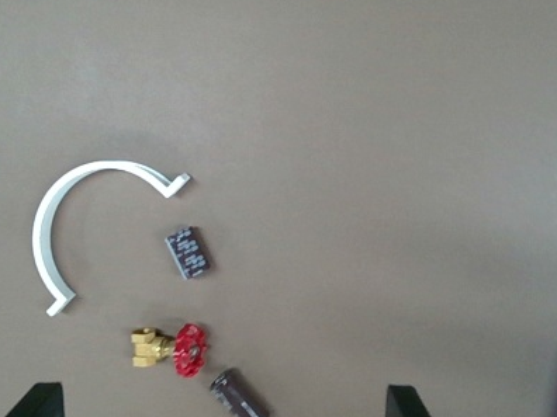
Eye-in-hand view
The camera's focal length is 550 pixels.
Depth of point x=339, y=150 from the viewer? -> roughly 54.0 cm
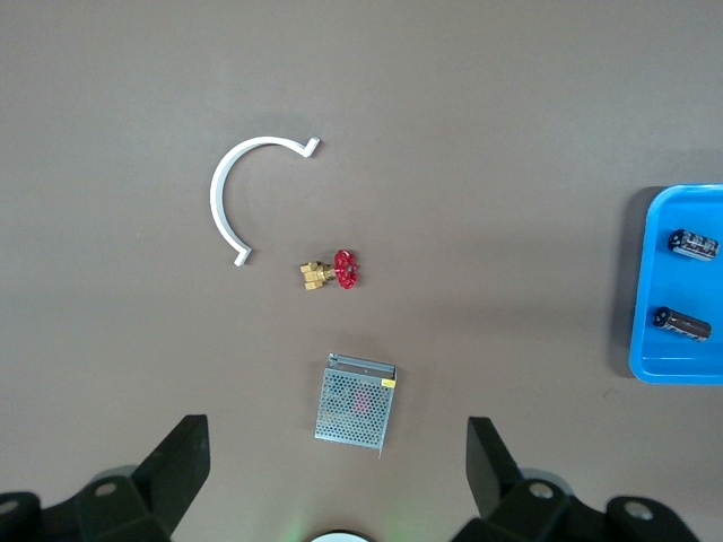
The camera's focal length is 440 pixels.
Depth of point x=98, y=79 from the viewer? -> roughly 57.4 cm
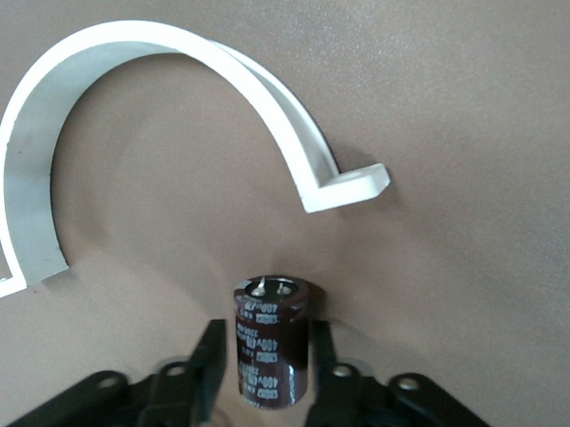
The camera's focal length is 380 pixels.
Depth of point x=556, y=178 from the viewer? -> roughly 12.3 cm
